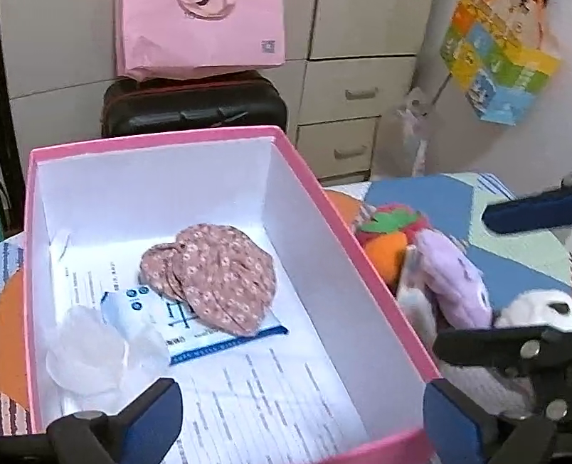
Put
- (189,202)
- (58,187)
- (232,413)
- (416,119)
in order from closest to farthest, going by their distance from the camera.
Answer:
(232,413)
(58,187)
(189,202)
(416,119)

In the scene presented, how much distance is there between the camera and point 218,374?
37.3cm

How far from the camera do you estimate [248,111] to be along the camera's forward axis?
1009 millimetres

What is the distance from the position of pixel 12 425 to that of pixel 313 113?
1.171m

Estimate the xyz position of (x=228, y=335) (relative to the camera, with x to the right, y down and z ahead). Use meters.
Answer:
(-0.042, 0.075, 0.382)

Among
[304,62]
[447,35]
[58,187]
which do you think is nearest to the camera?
[58,187]

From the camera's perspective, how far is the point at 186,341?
368mm

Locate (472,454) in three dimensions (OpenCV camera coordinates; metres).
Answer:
(0.042, 0.049, 0.106)

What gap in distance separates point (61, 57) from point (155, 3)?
23.9 cm

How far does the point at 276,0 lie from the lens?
3.217ft

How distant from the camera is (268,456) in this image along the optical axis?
0.326 m

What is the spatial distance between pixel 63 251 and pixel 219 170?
152 mm

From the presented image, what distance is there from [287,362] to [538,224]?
8.71 inches

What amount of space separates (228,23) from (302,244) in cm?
69.3

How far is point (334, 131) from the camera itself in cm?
143.5

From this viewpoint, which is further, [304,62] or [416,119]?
[416,119]

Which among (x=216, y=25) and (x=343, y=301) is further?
(x=216, y=25)

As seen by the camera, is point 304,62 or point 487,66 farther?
point 304,62

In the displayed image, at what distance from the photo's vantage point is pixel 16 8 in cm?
87.4

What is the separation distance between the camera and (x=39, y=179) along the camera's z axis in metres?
0.388

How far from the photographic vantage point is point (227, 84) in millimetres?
1032

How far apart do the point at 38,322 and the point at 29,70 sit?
2.853ft

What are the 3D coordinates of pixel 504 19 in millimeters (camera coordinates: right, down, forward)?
(439, -439, 959)
